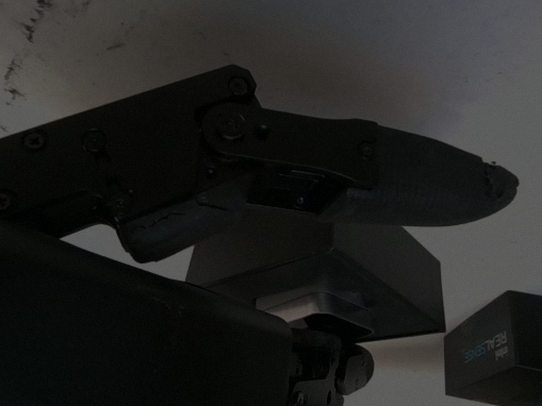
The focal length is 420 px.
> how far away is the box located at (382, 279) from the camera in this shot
The box located at (382, 279) sits 16.0 cm from the camera.
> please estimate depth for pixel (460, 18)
Seen from the camera, pixel (460, 18) lies at a depth of 10.8 cm.
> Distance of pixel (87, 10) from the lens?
Relative to the camera, pixel (87, 10) sits at a depth of 12.5 cm.
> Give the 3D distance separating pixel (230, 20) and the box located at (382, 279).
Measured in 3D, the distance from pixel (230, 20) to the box located at (382, 279) is 10.5 cm.
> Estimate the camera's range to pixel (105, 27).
The estimated depth of pixel (105, 27) from the camera is 12.9 cm.
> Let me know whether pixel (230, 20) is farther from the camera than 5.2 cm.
Yes.
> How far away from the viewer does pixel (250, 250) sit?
The distance from the camera to pixel (250, 250) is 17.4 cm.
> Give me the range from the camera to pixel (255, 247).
In this image, the depth of pixel (255, 247) is roughly 17.2 cm.
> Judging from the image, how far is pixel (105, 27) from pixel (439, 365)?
A straight line from pixel (105, 27) to pixel (439, 365) would be 33.1 cm long.
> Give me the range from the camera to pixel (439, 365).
The camera depth at pixel (439, 365) is 33.2 cm.
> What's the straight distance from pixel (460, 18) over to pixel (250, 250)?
The straight-line distance between pixel (460, 18) and pixel (250, 250) is 11.0 cm.
